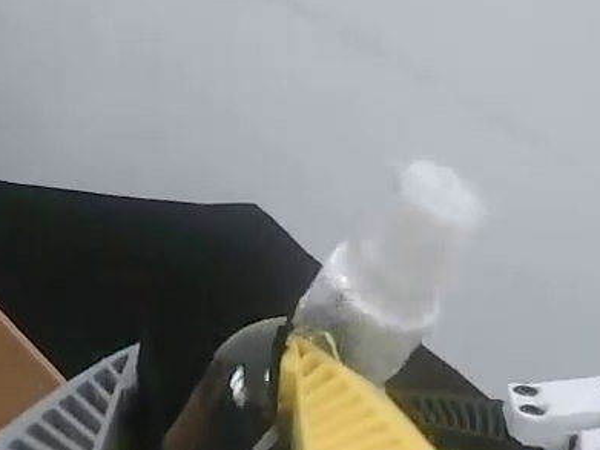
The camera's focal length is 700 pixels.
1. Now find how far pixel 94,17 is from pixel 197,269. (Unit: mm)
495 mm
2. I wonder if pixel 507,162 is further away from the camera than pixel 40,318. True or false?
true
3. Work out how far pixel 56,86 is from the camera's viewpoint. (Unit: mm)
984 mm
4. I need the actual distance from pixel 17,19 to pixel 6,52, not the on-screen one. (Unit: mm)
54 mm
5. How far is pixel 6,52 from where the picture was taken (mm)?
1023 mm
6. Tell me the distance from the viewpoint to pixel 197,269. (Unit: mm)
620 mm
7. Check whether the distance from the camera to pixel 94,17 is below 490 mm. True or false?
false
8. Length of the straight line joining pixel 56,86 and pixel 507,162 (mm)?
634 mm
